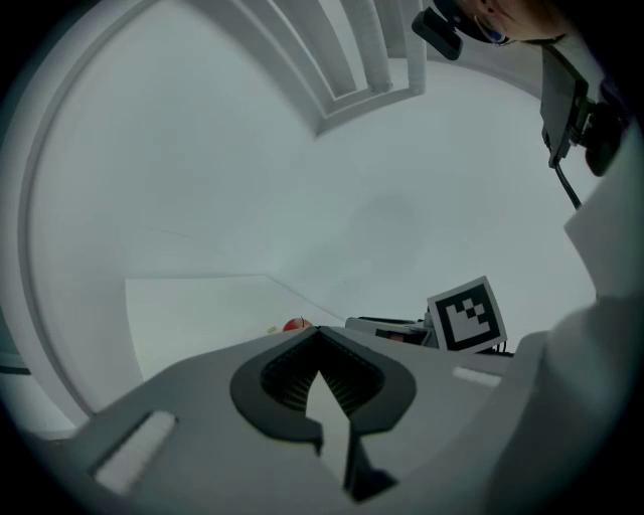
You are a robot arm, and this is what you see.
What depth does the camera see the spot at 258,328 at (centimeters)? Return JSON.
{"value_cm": 36.2}
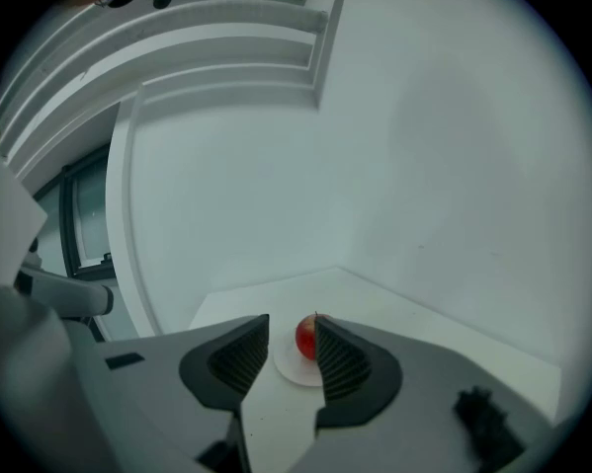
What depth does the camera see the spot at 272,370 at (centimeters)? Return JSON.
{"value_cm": 20.7}
